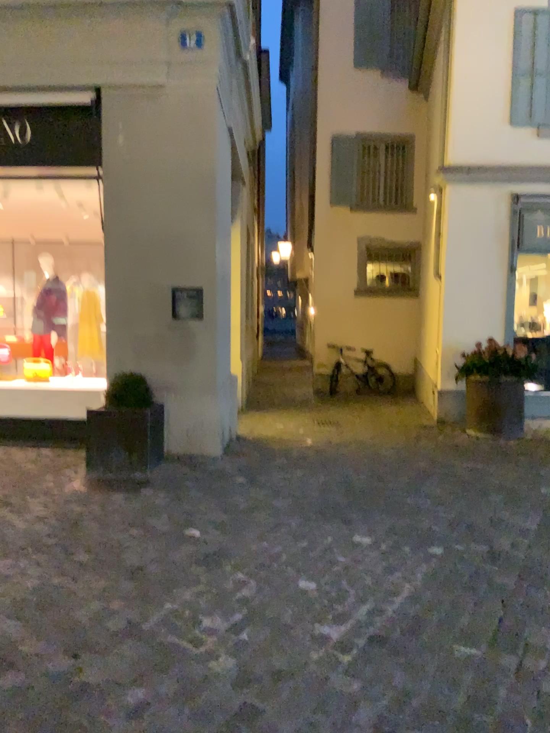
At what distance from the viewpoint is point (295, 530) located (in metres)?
3.60

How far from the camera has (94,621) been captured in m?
2.46

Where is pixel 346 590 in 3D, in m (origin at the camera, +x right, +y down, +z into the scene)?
(0.33, 1.05, 2.77)

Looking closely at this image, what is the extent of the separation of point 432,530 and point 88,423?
2.84m

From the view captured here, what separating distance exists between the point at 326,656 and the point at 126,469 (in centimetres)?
290

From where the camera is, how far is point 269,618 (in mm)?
2475

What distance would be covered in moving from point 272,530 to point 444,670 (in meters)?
1.57

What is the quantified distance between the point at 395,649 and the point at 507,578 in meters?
0.98

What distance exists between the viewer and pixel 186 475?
4.77 metres

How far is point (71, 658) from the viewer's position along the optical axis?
220 cm

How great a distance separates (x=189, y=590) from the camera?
2.74 metres

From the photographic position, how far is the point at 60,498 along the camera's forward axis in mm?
4082

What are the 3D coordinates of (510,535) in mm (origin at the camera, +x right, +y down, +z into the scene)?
(1390, 1043, 3594)

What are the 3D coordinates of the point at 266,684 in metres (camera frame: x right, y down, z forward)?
(-0.02, 1.09, 2.04)

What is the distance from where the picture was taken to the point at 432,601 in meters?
2.68

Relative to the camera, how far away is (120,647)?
227 centimetres
